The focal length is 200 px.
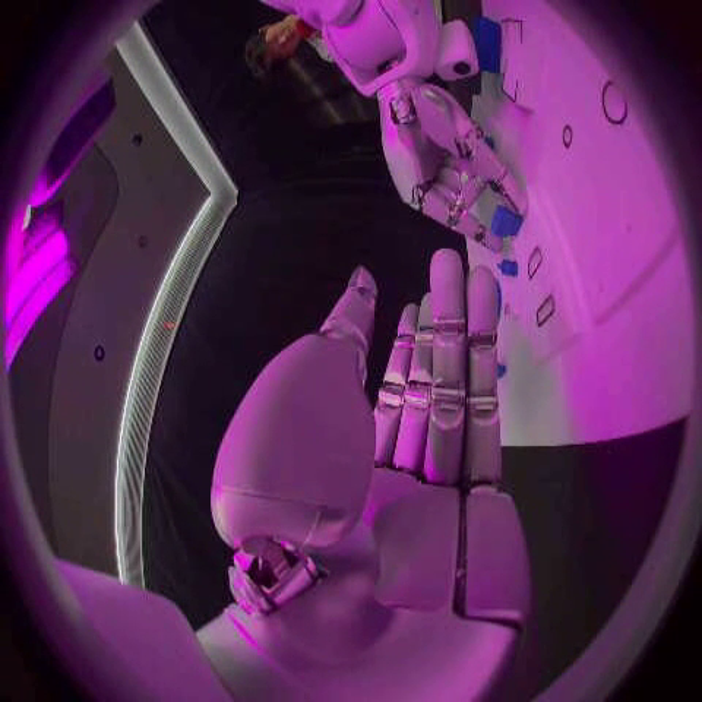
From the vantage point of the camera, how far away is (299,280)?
814mm

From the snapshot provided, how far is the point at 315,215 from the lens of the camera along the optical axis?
87.7 cm

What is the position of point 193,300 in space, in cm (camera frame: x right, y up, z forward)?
(-116.8, 29.2, 114.0)

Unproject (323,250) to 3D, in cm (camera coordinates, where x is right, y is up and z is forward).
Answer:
(-12.9, 34.4, 80.3)

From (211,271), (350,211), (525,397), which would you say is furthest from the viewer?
(211,271)

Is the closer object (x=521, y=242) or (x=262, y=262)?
(x=521, y=242)

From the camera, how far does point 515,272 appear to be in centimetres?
15.3

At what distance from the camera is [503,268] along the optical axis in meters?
0.161

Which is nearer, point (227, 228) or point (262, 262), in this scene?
point (262, 262)

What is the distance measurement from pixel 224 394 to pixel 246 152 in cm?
139.0

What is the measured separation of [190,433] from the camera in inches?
34.41

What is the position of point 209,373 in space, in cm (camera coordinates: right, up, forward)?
(-78.4, -10.1, 90.1)

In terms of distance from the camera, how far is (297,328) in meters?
0.757

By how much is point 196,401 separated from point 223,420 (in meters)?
0.289

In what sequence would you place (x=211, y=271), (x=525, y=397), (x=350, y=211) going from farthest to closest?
(x=211, y=271), (x=350, y=211), (x=525, y=397)

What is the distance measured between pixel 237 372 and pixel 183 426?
0.592 metres

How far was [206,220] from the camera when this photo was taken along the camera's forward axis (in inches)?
46.72

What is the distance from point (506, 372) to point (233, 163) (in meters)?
1.963

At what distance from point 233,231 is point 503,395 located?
1.570m

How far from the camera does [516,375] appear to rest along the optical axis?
0.501 feet

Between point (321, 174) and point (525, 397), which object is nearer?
point (525, 397)

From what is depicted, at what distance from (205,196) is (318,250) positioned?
1284 millimetres

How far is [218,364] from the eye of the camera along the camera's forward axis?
889 millimetres
